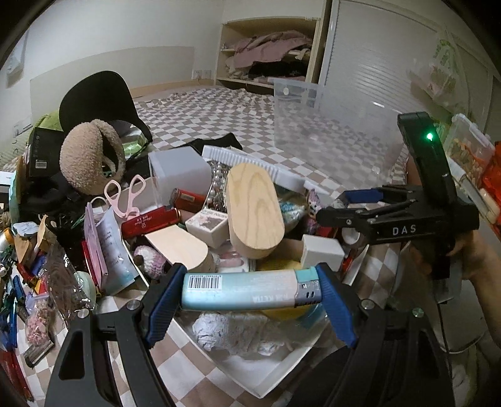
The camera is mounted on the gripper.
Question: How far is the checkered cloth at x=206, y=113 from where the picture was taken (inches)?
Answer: The depth is 28.3 inches.

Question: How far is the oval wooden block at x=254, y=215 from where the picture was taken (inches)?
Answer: The depth is 6.4 inches.

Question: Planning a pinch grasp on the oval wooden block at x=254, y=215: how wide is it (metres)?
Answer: Probably around 0.046 metres.

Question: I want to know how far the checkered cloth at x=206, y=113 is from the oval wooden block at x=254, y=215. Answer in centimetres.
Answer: About 72.4 centimetres apart.

